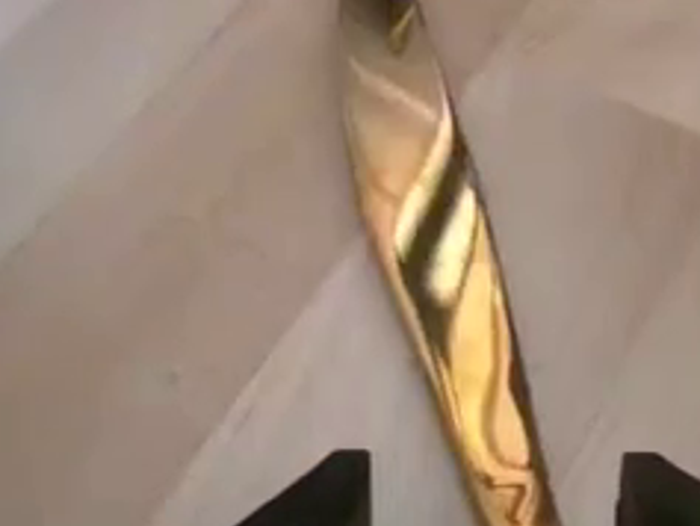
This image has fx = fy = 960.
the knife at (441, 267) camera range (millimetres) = 144
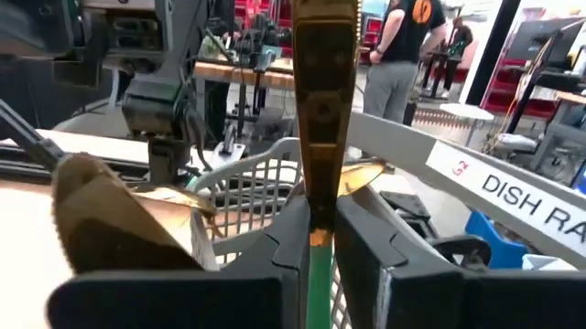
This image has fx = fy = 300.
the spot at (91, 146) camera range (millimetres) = 541
